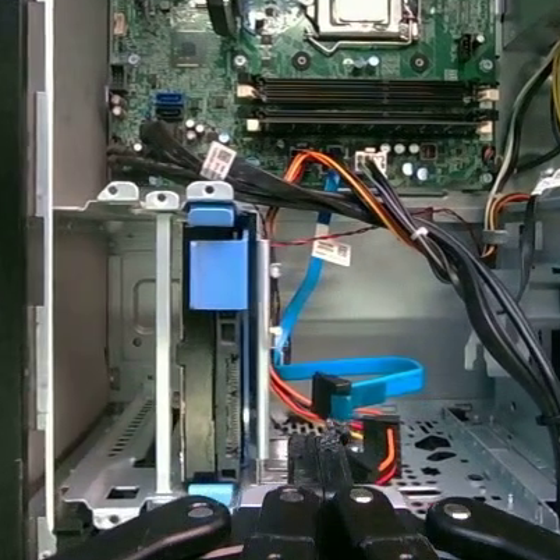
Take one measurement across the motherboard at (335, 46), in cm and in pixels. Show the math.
Real size ≈ 24.2 cm
Endpoints: (112, 46), (495, 46)
Size in pixels = 495 − 112 = 383 px
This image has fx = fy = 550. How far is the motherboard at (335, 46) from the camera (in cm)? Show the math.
Depth = focal length × real size / size in pixels = 550 × 24.2 / 383 = 34.8 cm
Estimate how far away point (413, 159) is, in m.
0.348
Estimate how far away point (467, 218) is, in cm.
35.5
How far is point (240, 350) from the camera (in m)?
0.214
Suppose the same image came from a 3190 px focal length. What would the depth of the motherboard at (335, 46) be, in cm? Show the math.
Depth = focal length × real size / size in pixels = 3190 × 24.2 / 383 = 201.6 cm
